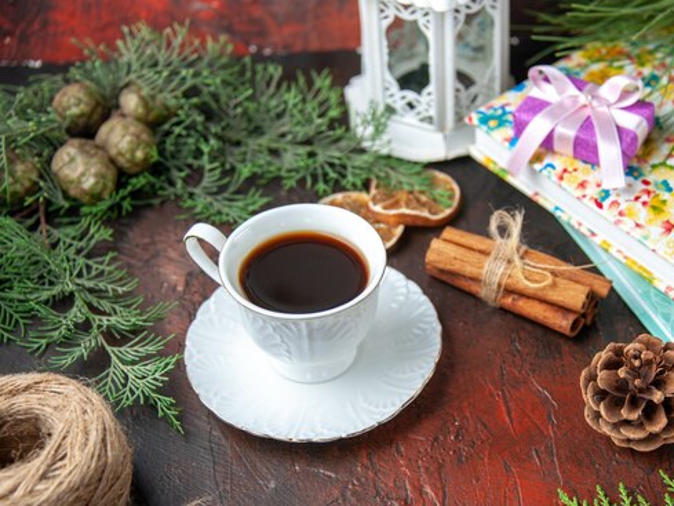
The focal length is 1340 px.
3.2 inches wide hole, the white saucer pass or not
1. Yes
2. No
2
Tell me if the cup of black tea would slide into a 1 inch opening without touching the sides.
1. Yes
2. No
2
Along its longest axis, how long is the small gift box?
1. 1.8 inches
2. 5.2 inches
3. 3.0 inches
3
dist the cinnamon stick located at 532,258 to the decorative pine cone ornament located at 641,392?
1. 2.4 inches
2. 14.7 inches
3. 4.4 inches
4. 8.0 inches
3
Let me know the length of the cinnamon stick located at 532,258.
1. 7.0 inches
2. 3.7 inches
2
